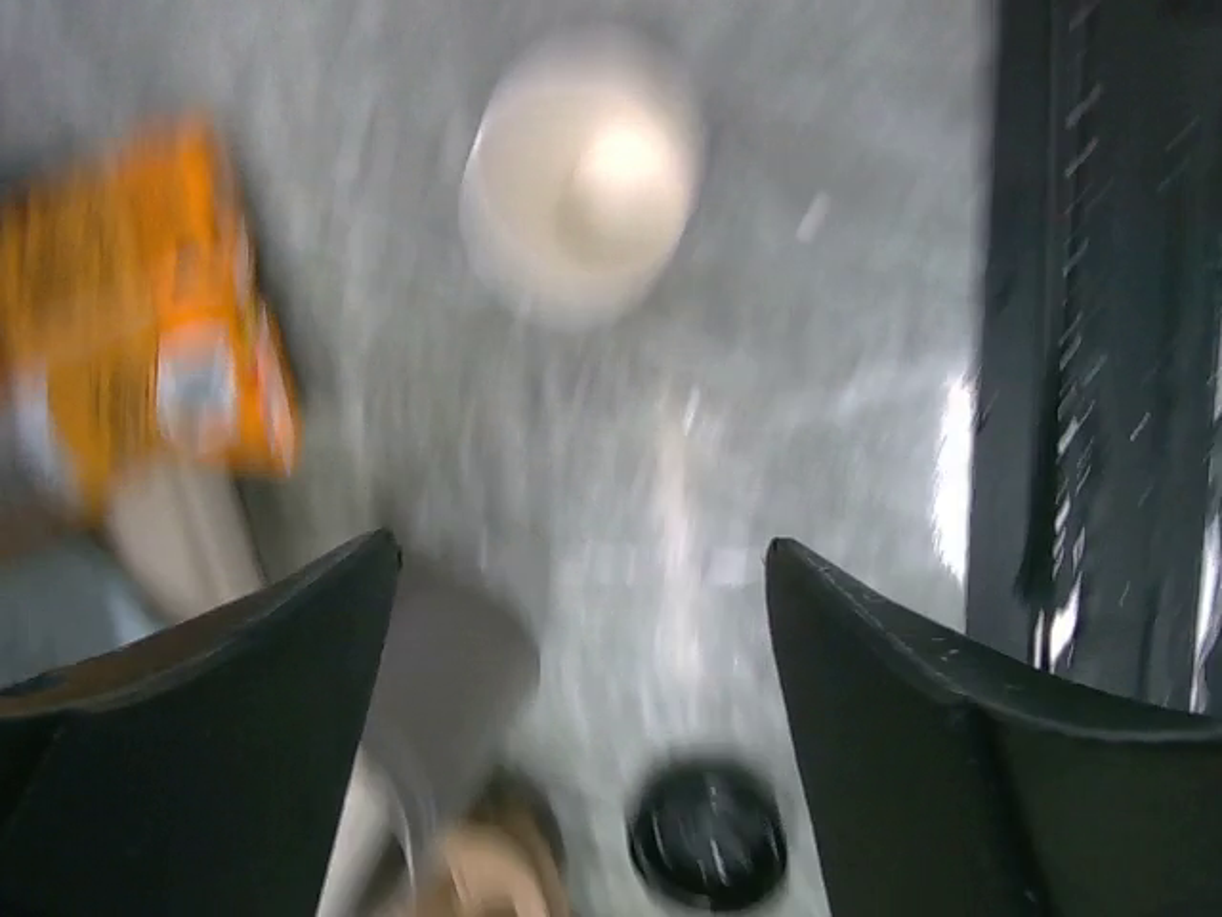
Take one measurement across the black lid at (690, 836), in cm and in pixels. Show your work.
Physical size ≈ 8.7 cm
Endpoints: (629, 836), (783, 836)
Size in the image = 783 − 629 = 154 px
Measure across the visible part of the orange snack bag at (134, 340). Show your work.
Physical size ≈ 15.0 cm
Endpoints: (90, 162), (162, 449)
Size in the image = √((162 − 90)² + (449 − 162)²) = 296 px
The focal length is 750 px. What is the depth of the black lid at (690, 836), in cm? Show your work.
Depth = focal length × physical size / size in the image = 750 × 8.7 / 154 = 42.4 cm
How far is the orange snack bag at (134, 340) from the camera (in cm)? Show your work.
Depth = focal length × physical size / size in the image = 750 × 15.0 / 296 = 38.0 cm
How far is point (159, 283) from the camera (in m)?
0.364
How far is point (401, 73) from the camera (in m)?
0.373
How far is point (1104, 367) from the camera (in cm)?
33.3
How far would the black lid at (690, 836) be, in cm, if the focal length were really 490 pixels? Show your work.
Depth = focal length × physical size / size in the image = 490 × 8.7 / 154 = 27.7 cm
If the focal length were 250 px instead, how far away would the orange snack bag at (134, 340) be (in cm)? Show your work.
Depth = focal length × physical size / size in the image = 250 × 15.0 / 296 = 12.7 cm
